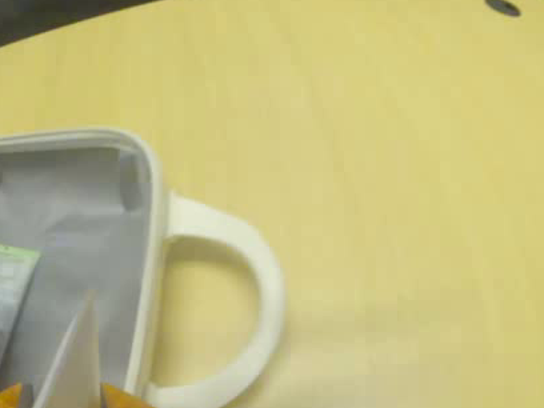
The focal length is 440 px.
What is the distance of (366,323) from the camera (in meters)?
0.261

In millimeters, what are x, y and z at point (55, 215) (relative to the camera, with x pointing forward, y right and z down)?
(304, -172, 10)

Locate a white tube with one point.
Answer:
(68, 387)

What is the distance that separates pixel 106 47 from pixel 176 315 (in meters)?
0.394

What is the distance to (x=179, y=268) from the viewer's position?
0.947 feet

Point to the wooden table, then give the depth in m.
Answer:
[404,180], 0.325 m

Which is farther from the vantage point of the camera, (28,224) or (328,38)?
(328,38)

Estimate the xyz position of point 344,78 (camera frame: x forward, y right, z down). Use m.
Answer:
(0.400, 0.082, -0.133)

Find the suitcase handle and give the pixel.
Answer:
[236,314]

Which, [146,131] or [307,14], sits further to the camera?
[307,14]

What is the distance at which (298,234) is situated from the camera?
301 millimetres

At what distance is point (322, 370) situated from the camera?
0.796 ft

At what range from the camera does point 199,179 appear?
0.334m

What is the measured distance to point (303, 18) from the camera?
47.1cm

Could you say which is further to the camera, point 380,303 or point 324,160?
point 324,160

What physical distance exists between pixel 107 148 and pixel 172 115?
10.3 cm

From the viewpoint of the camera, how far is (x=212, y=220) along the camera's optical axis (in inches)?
10.36

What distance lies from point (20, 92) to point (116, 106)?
15.1 cm

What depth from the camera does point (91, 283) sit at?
27.3 cm

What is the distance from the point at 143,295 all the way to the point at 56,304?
10.0 cm
